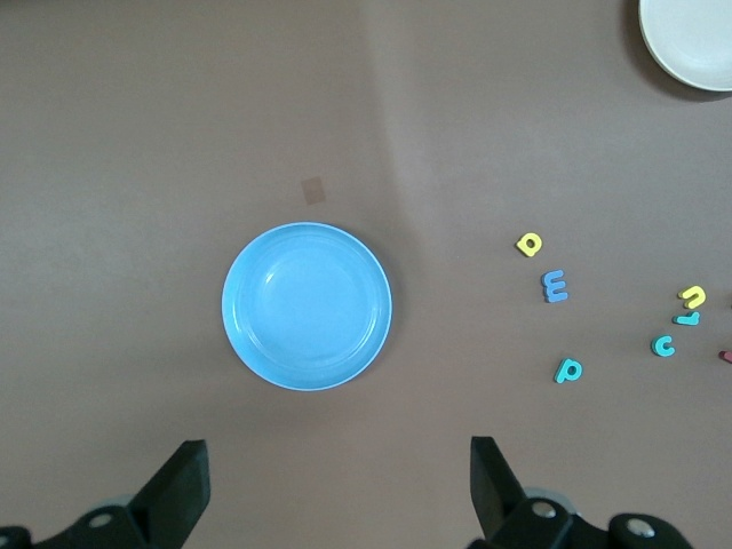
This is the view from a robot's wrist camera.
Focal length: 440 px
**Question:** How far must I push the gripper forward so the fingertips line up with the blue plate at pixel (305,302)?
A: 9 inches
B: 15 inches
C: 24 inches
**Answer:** B

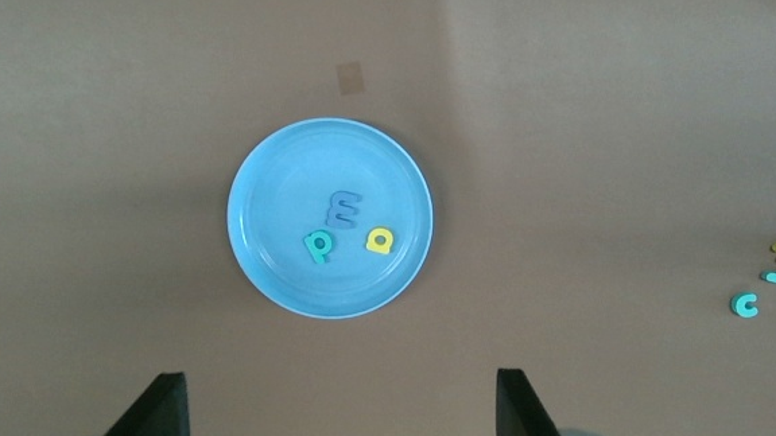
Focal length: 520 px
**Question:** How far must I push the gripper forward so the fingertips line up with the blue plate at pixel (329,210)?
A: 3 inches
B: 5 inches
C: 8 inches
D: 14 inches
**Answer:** D

